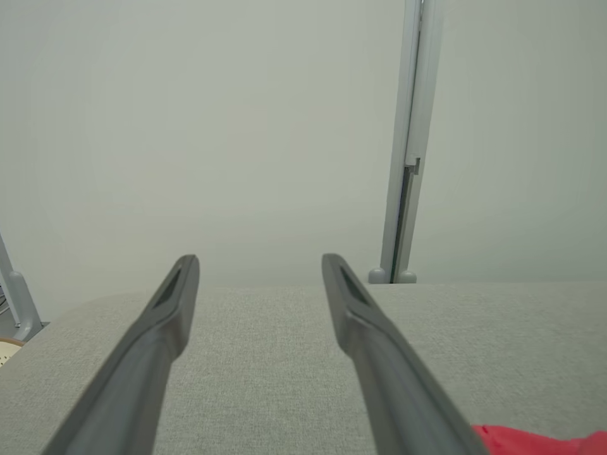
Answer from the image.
Which is at a greater distance from the camera, the surface at (358, 52) or the surface at (331, 245)? -> the surface at (331, 245)
Distance between the surface at (376, 170) and the surface at (371, 200) please -> around 0.068m
What distance separates the surface at (250, 90) from the camera? -> around 0.650m
